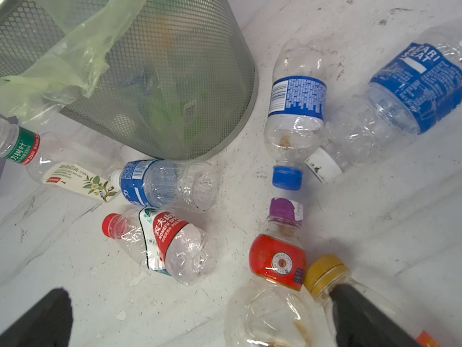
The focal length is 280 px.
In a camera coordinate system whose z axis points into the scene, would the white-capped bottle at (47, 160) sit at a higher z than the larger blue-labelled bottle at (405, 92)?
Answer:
yes
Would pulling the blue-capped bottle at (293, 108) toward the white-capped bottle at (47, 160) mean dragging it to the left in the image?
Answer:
yes
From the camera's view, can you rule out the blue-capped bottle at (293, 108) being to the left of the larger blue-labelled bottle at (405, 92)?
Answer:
no
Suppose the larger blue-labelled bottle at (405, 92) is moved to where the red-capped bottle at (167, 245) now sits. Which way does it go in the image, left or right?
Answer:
left
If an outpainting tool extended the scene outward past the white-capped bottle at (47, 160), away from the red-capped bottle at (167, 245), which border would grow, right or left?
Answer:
left
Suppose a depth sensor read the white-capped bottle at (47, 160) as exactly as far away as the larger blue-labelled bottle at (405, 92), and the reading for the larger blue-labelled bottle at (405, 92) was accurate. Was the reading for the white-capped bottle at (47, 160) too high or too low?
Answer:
too low
